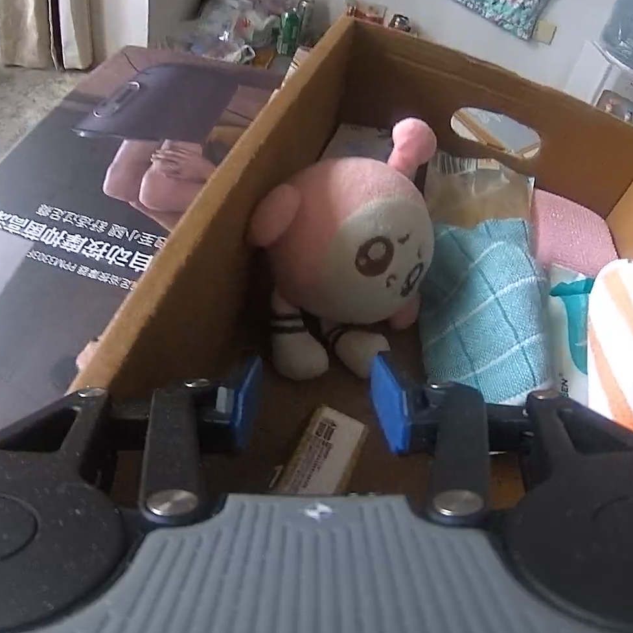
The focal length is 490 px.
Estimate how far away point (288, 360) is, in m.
0.246
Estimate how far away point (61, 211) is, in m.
0.378
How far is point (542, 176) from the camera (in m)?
0.384
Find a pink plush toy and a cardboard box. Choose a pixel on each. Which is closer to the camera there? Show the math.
Pink plush toy: pixel (345, 232), depth ≈ 22.6 cm
Cardboard box: pixel (201, 302), depth ≈ 18.0 cm
Comparison: 18.0 < 22.6
Closer: cardboard box
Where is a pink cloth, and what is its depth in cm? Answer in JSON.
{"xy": [572, 238], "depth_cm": 34.3}
